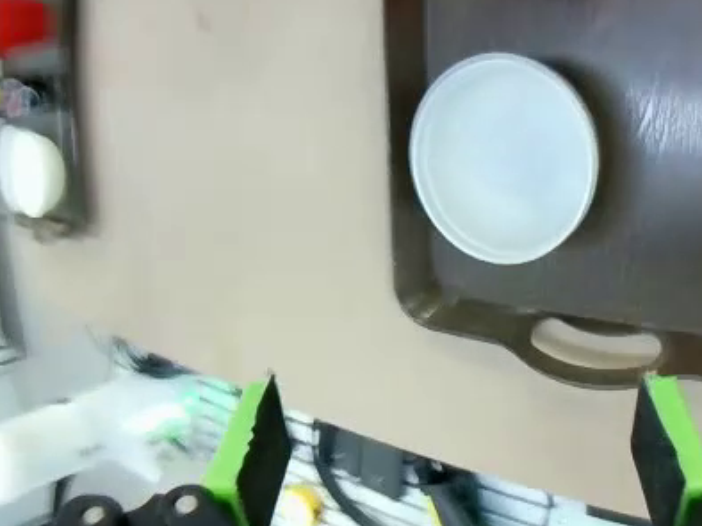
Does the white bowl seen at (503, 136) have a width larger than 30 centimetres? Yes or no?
No.
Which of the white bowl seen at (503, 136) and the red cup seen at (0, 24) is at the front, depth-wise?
The white bowl.
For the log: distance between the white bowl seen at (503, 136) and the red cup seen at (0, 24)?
65.0 centimetres.
